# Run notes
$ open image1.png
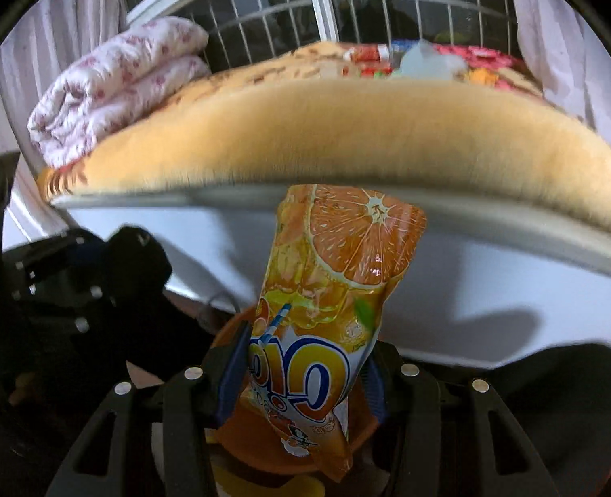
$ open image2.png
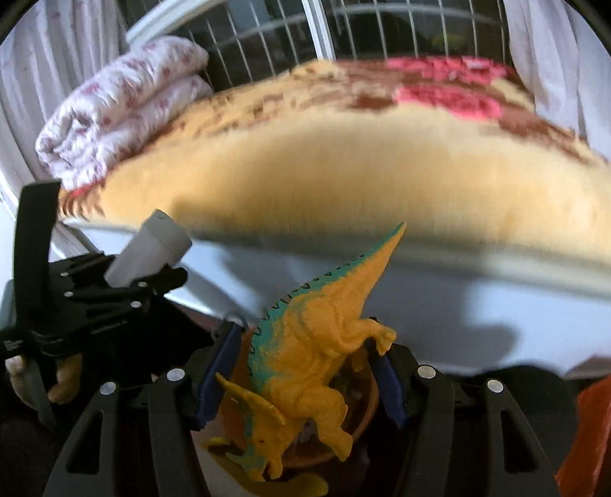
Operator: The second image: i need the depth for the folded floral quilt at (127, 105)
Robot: 45.4 centimetres
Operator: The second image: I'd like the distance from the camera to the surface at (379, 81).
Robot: 44.2 centimetres
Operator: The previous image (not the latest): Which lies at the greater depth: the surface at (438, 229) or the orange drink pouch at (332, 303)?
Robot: the surface at (438, 229)
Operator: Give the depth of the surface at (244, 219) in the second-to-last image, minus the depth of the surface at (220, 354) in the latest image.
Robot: 18.0 centimetres
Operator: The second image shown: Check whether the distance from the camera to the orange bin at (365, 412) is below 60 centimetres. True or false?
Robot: true
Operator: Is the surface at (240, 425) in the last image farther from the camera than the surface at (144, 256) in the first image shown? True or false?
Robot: true
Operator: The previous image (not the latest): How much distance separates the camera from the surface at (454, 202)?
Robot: 14.1 centimetres
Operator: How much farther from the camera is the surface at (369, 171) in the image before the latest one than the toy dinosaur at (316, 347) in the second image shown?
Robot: 5.6 centimetres
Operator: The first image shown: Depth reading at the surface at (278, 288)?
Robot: 9.1 centimetres
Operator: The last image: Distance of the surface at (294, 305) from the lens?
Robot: 9.3 centimetres
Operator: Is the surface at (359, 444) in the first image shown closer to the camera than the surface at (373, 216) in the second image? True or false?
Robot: false
